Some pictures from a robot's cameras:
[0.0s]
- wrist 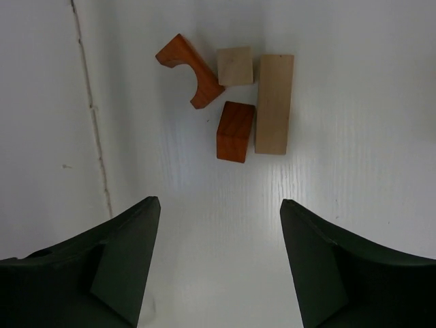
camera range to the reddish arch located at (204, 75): 23 centimetres
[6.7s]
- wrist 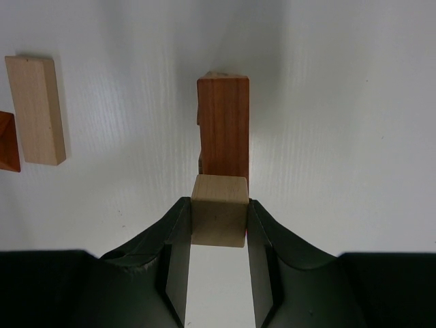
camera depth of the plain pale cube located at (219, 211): 14 centimetres
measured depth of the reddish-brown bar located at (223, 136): 16 centimetres
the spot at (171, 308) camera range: 9 centimetres
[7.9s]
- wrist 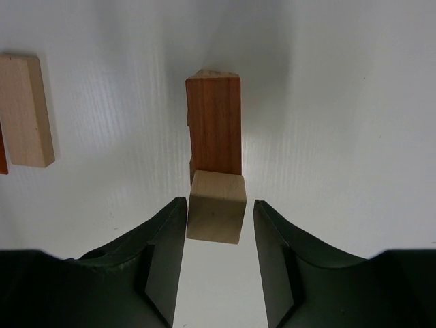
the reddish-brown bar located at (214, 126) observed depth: 15 centimetres
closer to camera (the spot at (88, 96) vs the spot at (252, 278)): The spot at (88, 96)
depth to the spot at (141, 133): 23 centimetres
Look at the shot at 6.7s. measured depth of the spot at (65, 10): 20 centimetres
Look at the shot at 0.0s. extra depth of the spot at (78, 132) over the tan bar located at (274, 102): 4 centimetres
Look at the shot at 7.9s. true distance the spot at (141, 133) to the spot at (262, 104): 11 centimetres
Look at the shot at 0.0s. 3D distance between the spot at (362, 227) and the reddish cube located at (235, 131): 16 centimetres
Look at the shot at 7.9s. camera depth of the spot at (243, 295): 31 centimetres
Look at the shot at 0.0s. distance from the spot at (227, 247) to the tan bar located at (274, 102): 16 centimetres
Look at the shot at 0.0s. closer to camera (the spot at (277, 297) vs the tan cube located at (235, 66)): The tan cube located at (235, 66)
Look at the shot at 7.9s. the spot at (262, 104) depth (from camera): 22 centimetres
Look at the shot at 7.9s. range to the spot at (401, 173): 24 centimetres
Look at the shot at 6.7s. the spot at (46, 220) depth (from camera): 28 centimetres
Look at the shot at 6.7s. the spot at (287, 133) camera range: 23 centimetres
